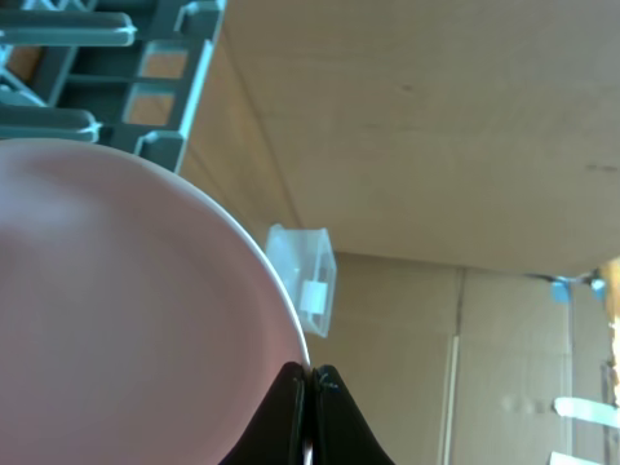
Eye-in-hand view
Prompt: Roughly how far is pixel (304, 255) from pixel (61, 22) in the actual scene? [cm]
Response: About 66.0cm.

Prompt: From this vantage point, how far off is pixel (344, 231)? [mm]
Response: About 1128mm.

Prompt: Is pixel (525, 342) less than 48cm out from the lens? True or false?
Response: False.

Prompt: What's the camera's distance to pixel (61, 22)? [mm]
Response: About 193mm.

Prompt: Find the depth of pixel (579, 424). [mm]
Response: About 1062mm.

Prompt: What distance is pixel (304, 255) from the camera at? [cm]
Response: About 82.9cm.

